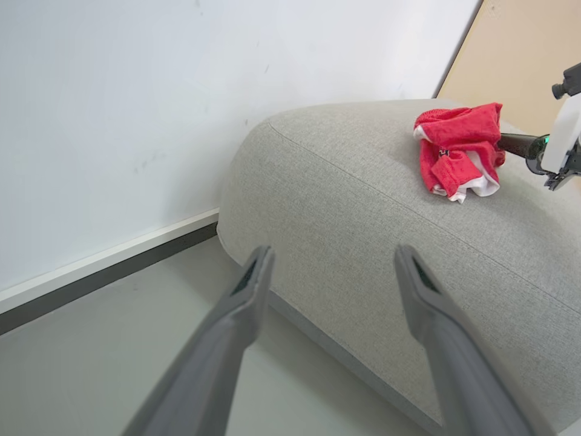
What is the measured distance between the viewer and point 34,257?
0.40m

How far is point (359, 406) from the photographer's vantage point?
439mm

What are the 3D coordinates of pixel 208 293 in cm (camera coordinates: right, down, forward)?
(-14.2, 13.2, 53.7)

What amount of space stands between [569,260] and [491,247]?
92 mm

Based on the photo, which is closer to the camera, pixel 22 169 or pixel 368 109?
pixel 22 169

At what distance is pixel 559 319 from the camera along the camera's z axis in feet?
0.84

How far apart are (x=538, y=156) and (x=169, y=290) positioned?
57.0cm

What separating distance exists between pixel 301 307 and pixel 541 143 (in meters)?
0.37

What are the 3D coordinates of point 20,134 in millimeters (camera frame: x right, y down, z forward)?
(-276, -85, 318)

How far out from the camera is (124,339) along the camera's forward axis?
0.45m

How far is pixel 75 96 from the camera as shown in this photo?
338 mm

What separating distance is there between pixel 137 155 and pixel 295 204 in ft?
0.78

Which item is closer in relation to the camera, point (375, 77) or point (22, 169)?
point (22, 169)

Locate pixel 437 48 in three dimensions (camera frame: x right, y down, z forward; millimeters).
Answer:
(559, -651, 1056)

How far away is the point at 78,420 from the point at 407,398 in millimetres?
405

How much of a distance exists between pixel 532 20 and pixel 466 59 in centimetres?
25.6

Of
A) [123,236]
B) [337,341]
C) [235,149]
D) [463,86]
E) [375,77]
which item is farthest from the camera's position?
[463,86]

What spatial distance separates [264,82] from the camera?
0.55 meters

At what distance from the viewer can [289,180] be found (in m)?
0.38

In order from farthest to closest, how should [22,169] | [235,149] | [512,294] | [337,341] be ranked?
[235,149]
[337,341]
[22,169]
[512,294]

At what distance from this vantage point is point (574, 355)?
0.821ft

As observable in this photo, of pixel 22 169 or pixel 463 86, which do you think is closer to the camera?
pixel 22 169

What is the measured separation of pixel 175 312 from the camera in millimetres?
498
